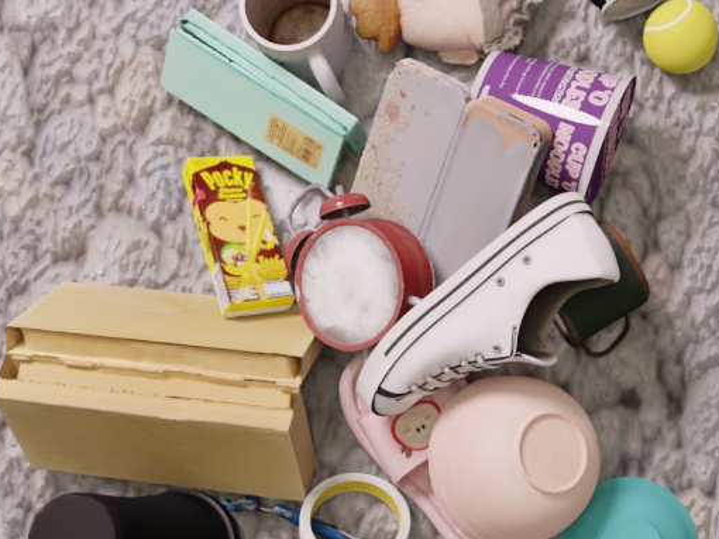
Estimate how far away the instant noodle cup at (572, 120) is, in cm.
111.2
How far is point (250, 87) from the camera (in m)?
1.105
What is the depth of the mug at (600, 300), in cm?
111.7
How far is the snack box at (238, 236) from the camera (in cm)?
112.9
